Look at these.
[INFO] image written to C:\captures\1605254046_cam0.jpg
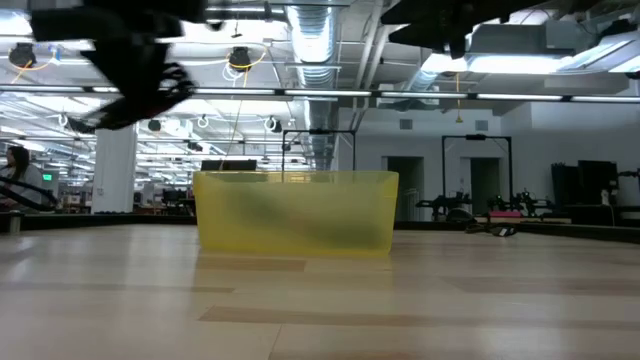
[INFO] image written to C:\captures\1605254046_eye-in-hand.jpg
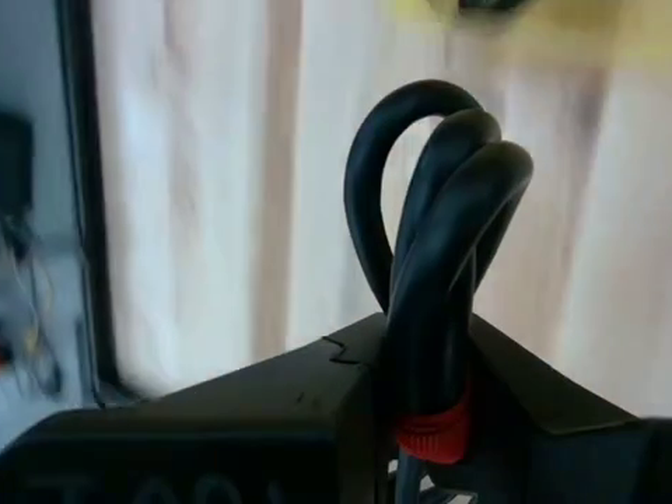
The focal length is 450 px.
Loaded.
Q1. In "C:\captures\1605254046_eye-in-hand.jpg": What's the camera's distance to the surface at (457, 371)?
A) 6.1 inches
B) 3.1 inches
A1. B

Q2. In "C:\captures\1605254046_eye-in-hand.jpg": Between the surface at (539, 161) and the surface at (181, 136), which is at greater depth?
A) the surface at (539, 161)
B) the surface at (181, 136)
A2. B

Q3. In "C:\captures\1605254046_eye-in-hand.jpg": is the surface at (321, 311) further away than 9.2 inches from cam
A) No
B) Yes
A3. B

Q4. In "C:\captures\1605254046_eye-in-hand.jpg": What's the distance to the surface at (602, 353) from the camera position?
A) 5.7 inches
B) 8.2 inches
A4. B

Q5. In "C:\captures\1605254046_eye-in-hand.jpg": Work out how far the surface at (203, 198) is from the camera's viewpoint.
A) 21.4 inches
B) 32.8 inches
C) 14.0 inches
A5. C

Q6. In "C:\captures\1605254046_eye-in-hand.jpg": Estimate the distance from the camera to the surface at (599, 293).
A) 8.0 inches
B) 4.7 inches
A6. A

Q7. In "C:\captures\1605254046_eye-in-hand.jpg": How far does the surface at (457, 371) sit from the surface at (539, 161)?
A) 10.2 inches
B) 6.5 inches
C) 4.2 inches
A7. B

